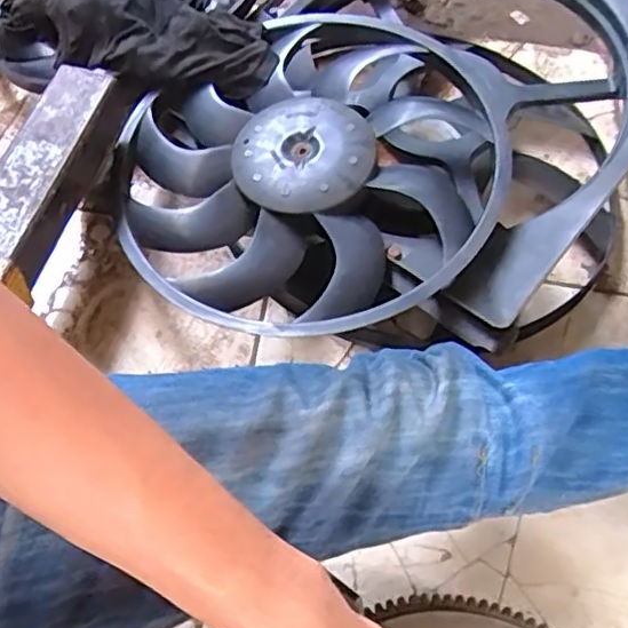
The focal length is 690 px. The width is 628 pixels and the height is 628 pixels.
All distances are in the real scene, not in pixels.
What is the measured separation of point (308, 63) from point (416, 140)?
22.8cm

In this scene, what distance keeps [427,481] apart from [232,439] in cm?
13.5

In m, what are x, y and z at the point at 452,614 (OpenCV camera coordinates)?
(0.105, 0.228, 0.565)

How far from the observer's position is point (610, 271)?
77.0 centimetres

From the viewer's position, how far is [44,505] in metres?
0.302

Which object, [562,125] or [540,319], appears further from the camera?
[562,125]

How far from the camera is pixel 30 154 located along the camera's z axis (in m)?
0.601

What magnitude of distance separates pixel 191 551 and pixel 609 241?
62.9 cm

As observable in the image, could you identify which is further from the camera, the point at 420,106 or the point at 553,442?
the point at 420,106

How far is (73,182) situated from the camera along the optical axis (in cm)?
66.6

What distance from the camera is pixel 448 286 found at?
2.085 feet

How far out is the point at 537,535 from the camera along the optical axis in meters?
0.634

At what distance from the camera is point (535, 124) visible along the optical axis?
85.9 centimetres

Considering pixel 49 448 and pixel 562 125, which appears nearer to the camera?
pixel 49 448

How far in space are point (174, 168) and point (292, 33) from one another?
0.216 metres

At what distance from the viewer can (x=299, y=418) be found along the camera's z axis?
430mm

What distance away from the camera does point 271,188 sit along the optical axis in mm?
680

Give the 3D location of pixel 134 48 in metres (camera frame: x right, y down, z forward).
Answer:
(-0.203, -0.300, 0.741)

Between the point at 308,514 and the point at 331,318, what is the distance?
0.211 meters

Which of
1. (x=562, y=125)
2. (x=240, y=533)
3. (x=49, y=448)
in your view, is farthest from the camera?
(x=562, y=125)

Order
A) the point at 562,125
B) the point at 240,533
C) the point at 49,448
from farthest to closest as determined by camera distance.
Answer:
the point at 562,125
the point at 240,533
the point at 49,448

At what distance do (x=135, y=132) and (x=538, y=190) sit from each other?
46.8 centimetres

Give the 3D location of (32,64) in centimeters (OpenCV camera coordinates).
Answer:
(-35.0, -31.0, 81.0)
